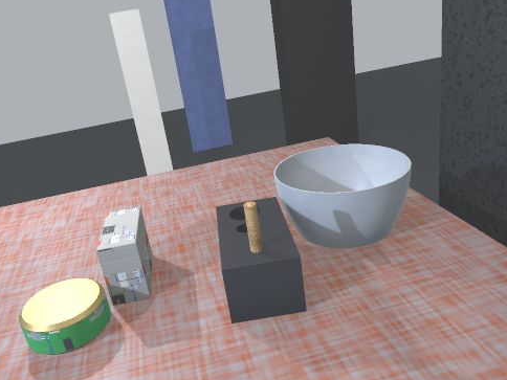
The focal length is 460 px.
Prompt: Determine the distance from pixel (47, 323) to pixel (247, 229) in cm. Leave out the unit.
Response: 21

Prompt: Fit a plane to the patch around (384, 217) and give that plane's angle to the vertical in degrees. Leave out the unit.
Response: 17

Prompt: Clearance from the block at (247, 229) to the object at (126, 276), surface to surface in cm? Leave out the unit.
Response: 9

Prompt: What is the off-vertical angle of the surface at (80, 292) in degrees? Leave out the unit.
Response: 90

